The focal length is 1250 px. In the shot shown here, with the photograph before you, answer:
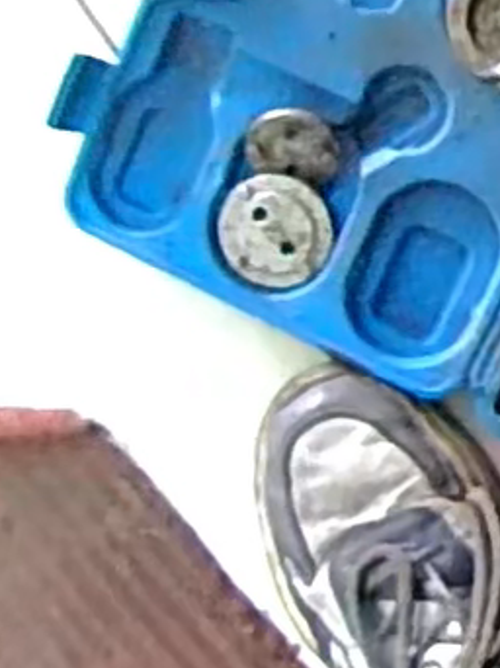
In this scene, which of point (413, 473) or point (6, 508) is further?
point (6, 508)

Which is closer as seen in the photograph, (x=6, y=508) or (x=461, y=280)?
(x=461, y=280)

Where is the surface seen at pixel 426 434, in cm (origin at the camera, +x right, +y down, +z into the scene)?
(7.5, 4.2, 53.3)

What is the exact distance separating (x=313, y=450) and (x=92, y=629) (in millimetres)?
150

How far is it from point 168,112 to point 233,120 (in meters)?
0.035

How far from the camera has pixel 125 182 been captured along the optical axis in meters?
0.569

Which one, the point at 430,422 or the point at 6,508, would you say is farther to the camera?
the point at 6,508

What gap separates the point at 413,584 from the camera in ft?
1.686

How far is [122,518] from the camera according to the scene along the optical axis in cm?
59.5

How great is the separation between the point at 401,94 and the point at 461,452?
0.154 meters

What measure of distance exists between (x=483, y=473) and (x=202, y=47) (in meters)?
0.221

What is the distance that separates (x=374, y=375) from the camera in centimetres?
54.2

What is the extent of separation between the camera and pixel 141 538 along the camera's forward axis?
59.8cm

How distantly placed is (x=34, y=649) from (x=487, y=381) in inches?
9.83

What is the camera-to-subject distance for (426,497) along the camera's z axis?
52.2 cm

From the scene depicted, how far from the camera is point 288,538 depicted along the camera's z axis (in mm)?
541

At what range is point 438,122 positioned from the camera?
0.525 meters

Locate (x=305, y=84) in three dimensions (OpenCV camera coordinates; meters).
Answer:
(0.023, -0.106, 0.529)

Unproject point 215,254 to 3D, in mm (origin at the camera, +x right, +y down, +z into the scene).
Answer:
(-15, -35, 556)

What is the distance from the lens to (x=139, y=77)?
1.799 feet

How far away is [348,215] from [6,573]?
0.233 m
